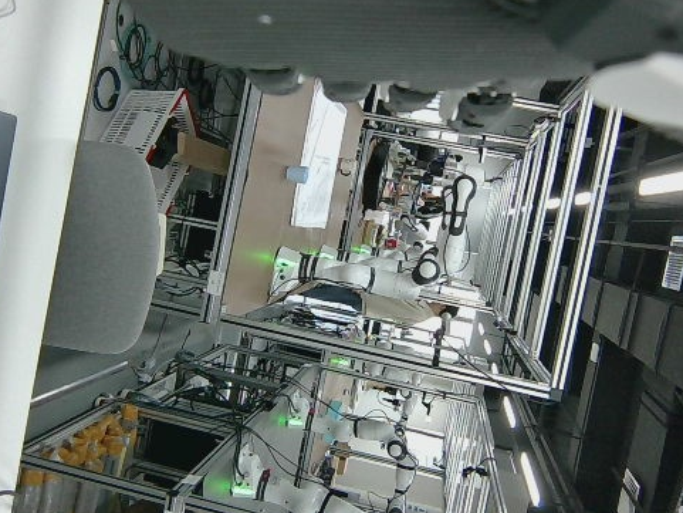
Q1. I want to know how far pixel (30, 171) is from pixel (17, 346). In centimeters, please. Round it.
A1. Roughly 28cm

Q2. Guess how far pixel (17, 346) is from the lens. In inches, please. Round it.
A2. Roughly 41in

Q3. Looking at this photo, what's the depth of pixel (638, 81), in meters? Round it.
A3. Roughly 0.11m

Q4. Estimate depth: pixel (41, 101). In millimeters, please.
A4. Roughly 1003mm

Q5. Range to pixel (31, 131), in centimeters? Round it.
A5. Roughly 100cm

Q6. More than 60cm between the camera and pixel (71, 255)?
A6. Yes

